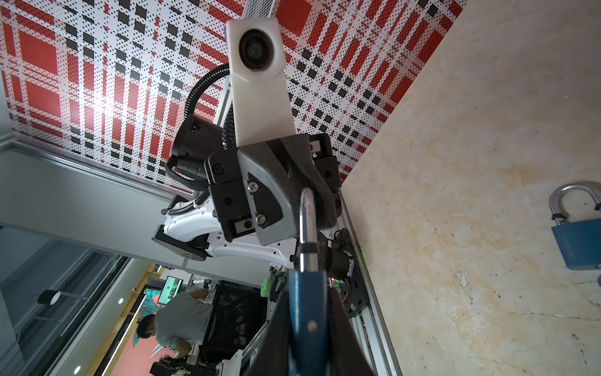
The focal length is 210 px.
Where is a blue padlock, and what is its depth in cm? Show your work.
Position in the image: (307, 312)
Edges: (289, 282), (326, 281)
Size in pixels = sqrt((326 - 289)^2 + (282 - 281)^2) = 37 px
Physical size: about 1.3 cm
Distance = focal length * physical size / size in pixels = 210 * 1.3 / 37 = 7.4 cm
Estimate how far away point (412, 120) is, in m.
0.49
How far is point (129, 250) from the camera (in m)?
0.87
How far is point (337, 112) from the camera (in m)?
0.64
